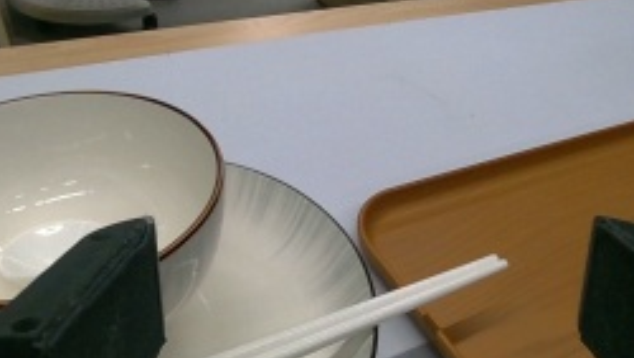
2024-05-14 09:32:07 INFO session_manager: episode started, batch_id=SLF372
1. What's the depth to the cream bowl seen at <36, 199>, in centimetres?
about 21.7 centimeters
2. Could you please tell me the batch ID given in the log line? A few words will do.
Batch ID SLF372
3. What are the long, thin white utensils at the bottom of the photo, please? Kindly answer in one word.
Chopsticks
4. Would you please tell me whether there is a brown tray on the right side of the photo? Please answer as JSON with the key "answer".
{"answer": "yes"}
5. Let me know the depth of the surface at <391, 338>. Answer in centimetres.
about 22.7 centimeters
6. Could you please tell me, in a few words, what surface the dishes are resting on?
A pale tabletop
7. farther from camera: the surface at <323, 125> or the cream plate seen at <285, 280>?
the surface at <323, 125>
